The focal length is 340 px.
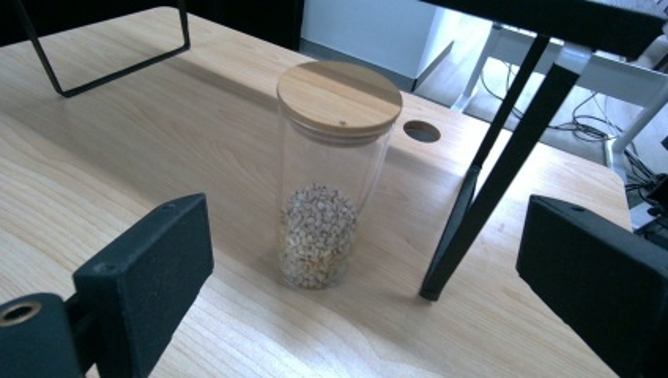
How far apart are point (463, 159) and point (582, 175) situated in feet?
0.51

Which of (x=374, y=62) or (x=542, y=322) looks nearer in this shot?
(x=542, y=322)

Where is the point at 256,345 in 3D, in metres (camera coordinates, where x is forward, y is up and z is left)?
(0.235, -0.108, 0.053)

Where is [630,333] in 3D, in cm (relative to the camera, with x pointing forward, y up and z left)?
(6.5, -2.8, -5.7)

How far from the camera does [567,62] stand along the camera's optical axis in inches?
5.73

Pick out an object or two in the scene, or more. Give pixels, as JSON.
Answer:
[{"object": "glass jar", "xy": [336, 177]}]

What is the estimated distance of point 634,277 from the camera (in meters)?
0.07

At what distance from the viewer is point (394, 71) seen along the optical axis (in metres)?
1.80

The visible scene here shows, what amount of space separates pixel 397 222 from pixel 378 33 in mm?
1623

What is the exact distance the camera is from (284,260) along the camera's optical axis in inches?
10.21

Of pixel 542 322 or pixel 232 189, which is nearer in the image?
pixel 542 322

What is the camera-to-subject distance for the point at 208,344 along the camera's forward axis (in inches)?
9.10

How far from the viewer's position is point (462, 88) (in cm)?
192.9

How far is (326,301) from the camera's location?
0.867 ft

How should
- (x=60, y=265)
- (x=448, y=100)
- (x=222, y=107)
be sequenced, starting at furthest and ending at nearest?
1. (x=448, y=100)
2. (x=222, y=107)
3. (x=60, y=265)

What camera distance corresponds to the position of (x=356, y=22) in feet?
5.76

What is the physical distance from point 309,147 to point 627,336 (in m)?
0.14
